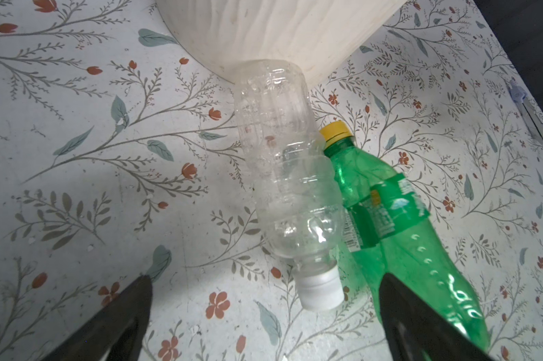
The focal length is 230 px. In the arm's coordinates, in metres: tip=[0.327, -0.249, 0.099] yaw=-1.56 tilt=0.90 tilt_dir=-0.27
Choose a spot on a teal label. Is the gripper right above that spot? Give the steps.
Teal label: at (399, 208)
Spot straight below the gripper: (225, 275)
Error right in the image ≈ 0.099 m
Error up in the image ≈ 0.038 m
Image right, in the arm's axes = (cos(yaw), sin(yaw)) = (cos(-1.56), sin(-1.56)) = (0.011, -1.000)
Image up, in the arm's axes = (-sin(yaw), cos(yaw)) = (1.000, 0.011)
Move = error right · image right + error up · image up = 0.099 · (0.011, -1.000) + 0.038 · (1.000, 0.011) = (0.039, -0.099) m
Target = tip + move = (0.327, -0.249) + (0.039, -0.099) = (0.366, -0.348) m
Distance to move = √(0.039² + (-0.099)²) = 0.106 m
Lined up (within 0.02 m)? 0.106 ≥ 0.02, so no
